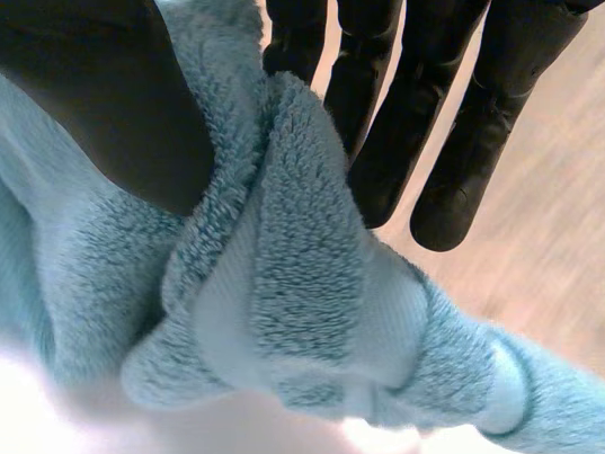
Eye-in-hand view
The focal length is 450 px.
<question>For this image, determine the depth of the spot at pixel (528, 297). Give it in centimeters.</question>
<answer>63.0 cm</answer>
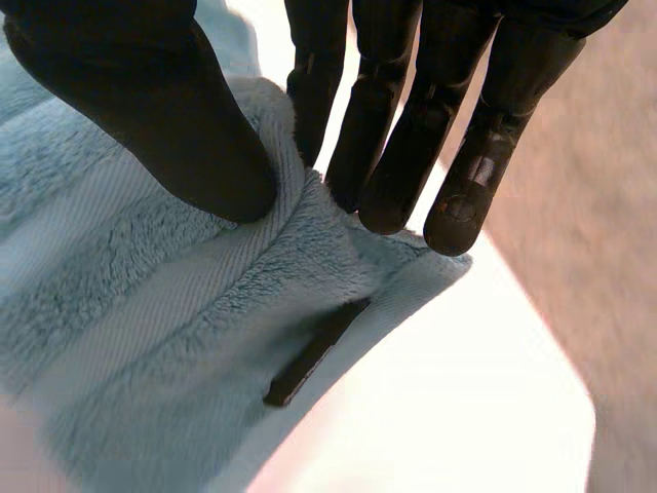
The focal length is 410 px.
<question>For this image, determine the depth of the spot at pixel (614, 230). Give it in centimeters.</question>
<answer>54.1 cm</answer>
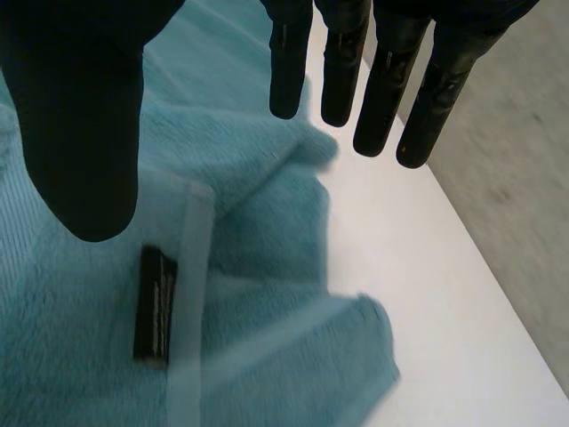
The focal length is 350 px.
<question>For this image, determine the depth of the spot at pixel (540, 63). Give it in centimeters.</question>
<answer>50.5 cm</answer>
